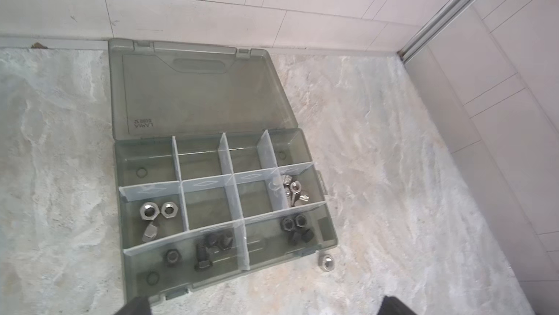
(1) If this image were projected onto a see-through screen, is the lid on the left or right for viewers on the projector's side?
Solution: left
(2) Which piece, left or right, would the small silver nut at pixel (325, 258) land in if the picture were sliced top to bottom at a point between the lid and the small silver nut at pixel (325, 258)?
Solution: right
